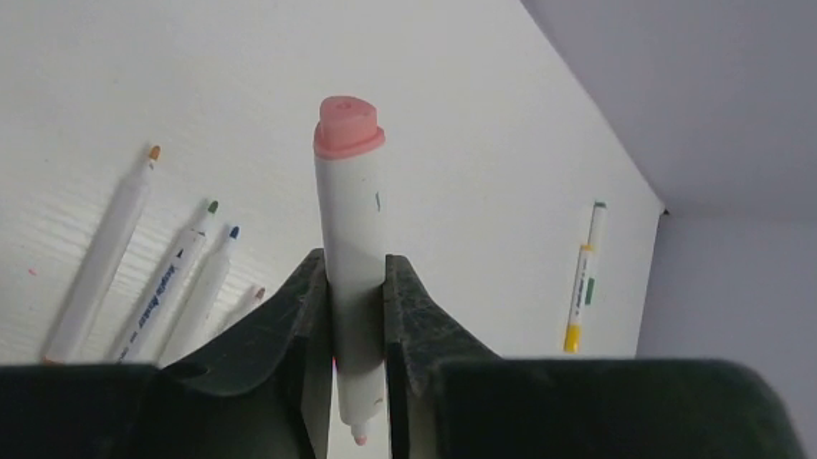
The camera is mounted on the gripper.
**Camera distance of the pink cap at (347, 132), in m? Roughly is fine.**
0.11 metres

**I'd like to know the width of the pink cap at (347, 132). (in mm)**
13 millimetres

